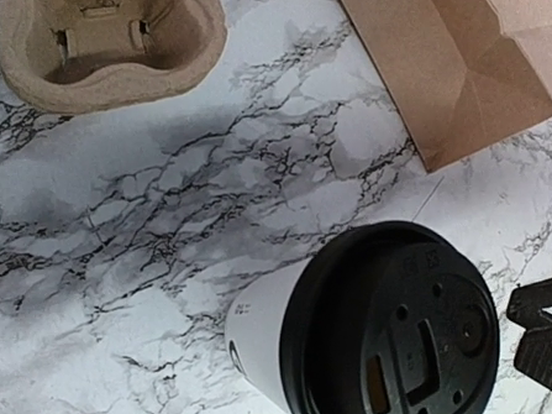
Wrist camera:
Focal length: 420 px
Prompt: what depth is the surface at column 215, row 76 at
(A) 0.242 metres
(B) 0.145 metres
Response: A

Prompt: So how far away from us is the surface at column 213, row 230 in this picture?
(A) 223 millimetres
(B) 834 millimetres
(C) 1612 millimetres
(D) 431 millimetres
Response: A

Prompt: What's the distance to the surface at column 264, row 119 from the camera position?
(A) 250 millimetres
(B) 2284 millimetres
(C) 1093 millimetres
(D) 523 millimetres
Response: A

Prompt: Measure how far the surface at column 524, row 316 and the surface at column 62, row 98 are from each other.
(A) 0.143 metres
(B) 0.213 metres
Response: B

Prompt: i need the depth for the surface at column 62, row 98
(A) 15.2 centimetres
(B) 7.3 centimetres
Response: A

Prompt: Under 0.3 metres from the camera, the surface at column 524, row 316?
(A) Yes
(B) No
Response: A

